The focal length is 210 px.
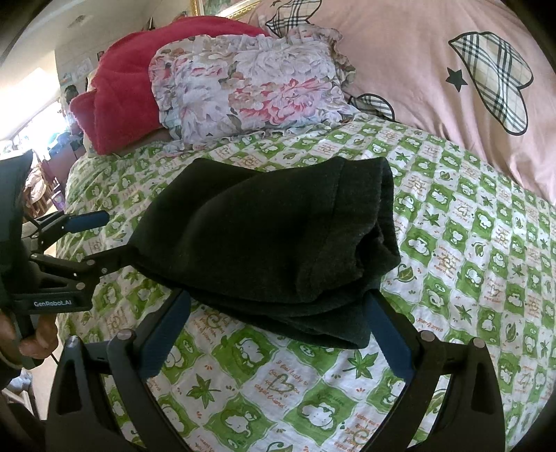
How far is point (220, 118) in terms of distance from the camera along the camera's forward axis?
14.67 inches

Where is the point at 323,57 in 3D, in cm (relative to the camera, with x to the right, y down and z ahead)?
(10.4, -37.7, 34.8)

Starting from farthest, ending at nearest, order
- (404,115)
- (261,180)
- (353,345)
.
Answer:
(404,115), (261,180), (353,345)

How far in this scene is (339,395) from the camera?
11.8 cm

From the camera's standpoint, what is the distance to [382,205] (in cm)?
14.3

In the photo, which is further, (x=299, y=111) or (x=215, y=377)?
(x=299, y=111)

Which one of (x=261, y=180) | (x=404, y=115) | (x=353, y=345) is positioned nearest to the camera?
(x=353, y=345)

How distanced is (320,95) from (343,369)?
1.460 feet

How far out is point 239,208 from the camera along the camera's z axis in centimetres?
15.7

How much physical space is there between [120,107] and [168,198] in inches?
13.18

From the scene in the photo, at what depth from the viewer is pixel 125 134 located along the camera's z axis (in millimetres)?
357

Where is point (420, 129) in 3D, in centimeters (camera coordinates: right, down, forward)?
(29.1, -20.0, 32.1)

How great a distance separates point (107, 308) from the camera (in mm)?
178

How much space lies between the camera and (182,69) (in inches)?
13.07

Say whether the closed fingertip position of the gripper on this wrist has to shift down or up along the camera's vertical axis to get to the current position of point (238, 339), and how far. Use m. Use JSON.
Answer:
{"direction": "down", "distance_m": 0.055}

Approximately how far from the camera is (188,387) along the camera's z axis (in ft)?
0.418

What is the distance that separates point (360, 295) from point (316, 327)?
0.035 m

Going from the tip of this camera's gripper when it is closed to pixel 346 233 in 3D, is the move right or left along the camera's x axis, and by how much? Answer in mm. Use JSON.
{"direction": "right", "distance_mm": 39}

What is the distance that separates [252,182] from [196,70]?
37.6 centimetres

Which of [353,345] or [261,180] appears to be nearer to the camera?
[353,345]

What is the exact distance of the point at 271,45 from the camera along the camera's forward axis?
1.175ft

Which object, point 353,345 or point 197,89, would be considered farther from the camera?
point 197,89

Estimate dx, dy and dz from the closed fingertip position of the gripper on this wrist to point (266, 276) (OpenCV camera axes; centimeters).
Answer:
(-0.7, -0.6, 0.4)

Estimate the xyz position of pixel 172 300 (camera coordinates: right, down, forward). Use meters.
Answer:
(-0.052, 0.036, 0.095)

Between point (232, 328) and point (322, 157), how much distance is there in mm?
271

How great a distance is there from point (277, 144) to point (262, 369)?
340mm

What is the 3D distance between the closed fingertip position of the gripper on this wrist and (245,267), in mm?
27
